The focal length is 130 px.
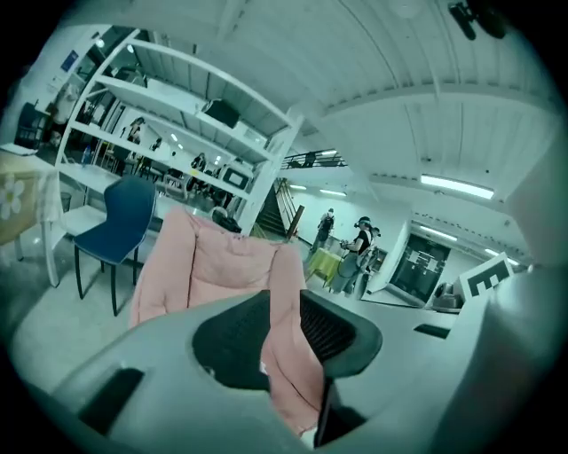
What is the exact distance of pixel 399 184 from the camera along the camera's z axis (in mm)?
2325

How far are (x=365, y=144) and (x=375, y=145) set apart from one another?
20.3cm

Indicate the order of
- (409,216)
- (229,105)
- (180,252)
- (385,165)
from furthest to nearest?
(409,216) > (385,165) > (229,105) > (180,252)

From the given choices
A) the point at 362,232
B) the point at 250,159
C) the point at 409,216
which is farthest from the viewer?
the point at 409,216

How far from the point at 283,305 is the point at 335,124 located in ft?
8.881

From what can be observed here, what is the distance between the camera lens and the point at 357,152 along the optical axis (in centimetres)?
244.5

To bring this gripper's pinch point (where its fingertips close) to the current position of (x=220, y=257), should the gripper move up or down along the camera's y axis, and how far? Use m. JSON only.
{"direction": "down", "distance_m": 0.066}

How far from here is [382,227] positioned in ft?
11.634

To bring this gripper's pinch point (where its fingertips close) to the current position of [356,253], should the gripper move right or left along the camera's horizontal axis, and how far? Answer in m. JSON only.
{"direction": "right", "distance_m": 1.050}

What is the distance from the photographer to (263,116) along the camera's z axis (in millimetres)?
1158

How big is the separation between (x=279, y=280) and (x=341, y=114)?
7.318 feet

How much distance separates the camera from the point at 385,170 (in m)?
2.452

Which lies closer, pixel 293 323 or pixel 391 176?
pixel 293 323

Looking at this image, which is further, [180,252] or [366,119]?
[366,119]

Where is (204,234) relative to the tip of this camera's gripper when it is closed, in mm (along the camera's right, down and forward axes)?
(-305, -21, 344)

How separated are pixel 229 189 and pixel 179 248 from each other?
82.9 cm

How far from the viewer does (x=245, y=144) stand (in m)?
1.019

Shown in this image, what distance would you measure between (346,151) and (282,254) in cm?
262.5

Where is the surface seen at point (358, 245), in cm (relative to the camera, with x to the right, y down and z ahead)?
(108.7, 28.3, 180.2)

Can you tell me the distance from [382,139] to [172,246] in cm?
284.8

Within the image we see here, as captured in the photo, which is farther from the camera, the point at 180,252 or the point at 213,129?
the point at 213,129

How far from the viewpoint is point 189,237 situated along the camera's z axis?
0.405 meters

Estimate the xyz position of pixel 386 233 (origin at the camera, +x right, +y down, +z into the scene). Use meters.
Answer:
(3.032, 0.232, 3.427)

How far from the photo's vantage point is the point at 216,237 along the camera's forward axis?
481 mm

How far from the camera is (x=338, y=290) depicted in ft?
6.112

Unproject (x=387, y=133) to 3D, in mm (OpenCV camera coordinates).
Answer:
(1604, -1447, 1535)

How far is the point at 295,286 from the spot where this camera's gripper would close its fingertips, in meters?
0.531
